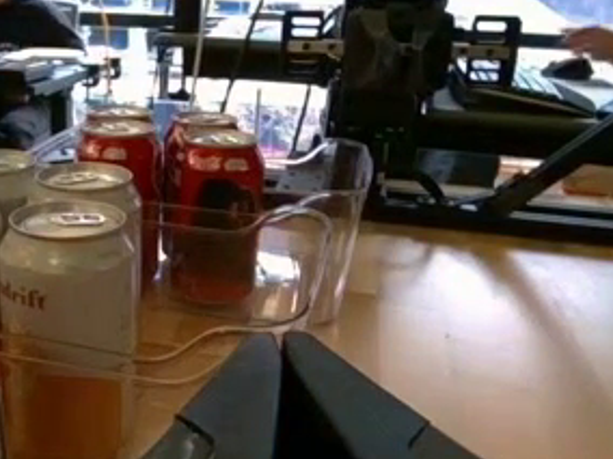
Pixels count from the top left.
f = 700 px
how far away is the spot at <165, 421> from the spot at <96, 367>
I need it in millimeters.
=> 68mm.
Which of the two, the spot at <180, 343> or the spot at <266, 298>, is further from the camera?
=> The spot at <266, 298>.
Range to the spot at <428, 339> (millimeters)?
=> 529mm.
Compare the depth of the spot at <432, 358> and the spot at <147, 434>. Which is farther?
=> The spot at <432, 358>.
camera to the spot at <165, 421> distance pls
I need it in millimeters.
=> 369mm.
